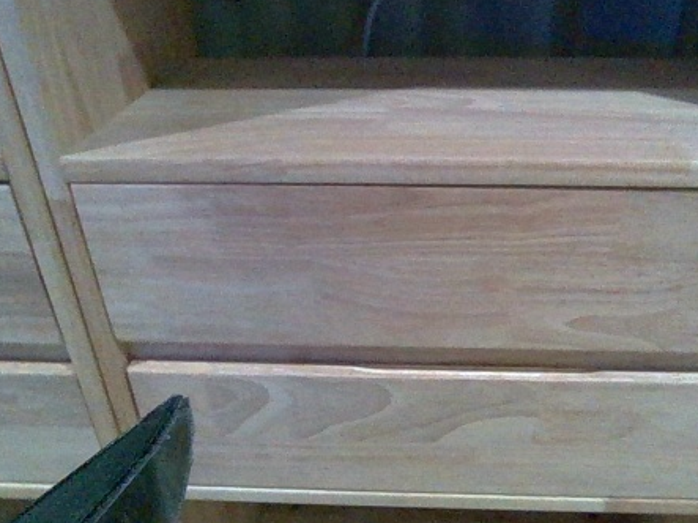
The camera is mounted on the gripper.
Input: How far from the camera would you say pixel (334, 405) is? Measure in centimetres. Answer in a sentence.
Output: Measured from the camera, pixel (334, 405) is 51.0 cm away.
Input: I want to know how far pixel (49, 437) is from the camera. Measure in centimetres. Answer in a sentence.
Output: Looking through the camera, pixel (49, 437) is about 56.6 cm away.
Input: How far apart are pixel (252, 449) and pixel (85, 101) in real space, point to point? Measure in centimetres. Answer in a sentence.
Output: A straight line from pixel (252, 449) to pixel (85, 101) would be 31.0 cm long.
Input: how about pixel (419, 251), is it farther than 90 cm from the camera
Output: no
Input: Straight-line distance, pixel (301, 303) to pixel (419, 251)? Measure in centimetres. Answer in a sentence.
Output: The actual distance between pixel (301, 303) and pixel (419, 251) is close to 9.6 cm.
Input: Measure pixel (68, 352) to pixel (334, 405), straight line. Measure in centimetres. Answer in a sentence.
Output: As the crow flies, pixel (68, 352) to pixel (334, 405) is 21.4 cm.
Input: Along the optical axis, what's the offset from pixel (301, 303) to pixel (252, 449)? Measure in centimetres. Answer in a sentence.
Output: The front-to-back separation from pixel (301, 303) back to pixel (252, 449) is 9.4 cm.
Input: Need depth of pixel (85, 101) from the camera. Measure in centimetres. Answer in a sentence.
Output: The camera sees pixel (85, 101) at a depth of 45.1 cm.
